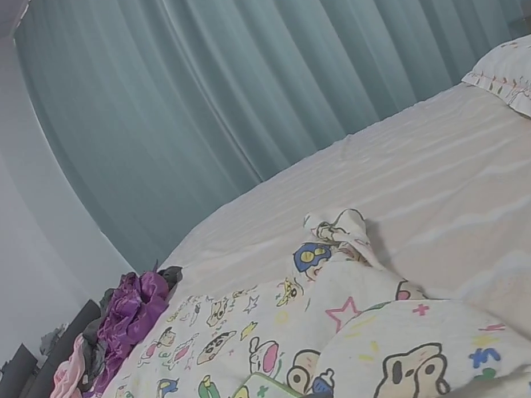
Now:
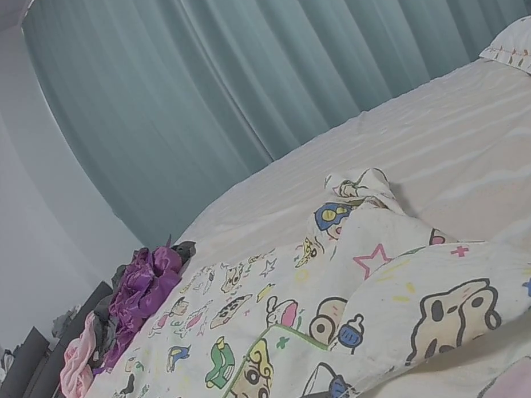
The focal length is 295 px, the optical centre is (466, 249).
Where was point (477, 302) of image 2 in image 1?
[429, 369]
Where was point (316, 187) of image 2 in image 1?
[299, 219]
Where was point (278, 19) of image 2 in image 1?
[265, 41]
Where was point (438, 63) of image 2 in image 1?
[423, 84]
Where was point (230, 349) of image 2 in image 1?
[216, 388]
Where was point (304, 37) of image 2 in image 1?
[290, 59]
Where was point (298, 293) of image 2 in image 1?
[279, 334]
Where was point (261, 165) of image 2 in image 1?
[248, 185]
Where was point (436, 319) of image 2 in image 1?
[395, 381]
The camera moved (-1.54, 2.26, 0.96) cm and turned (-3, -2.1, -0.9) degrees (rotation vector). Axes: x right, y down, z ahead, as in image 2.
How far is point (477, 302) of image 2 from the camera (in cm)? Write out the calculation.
Match in image 1: (429, 369)
Lens distortion: too large to triangulate
Estimated depth ≈ 10.8 cm
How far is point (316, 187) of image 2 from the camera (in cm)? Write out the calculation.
Match in image 1: (299, 219)
Lens distortion: too large to triangulate
Estimated depth ≈ 45.5 cm
